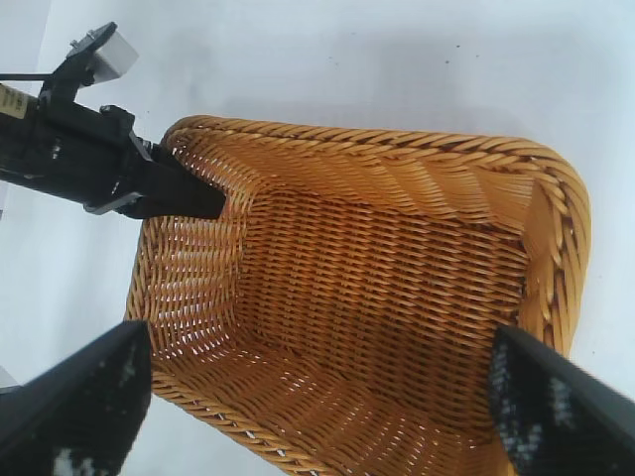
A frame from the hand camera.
farther target (point column 331, row 85, point column 281, row 437): point column 331, row 85
measured depth of the basket @ column 397, row 150: 25.4 cm
point column 188, row 258 vs point column 425, row 165 farther: point column 188, row 258
distance between the basket @ column 397, row 150 and point column 131, row 142: 15.8 cm
camera range to point column 131, row 142: 30.2 cm
camera depth of point column 545, row 104: 30.2 cm
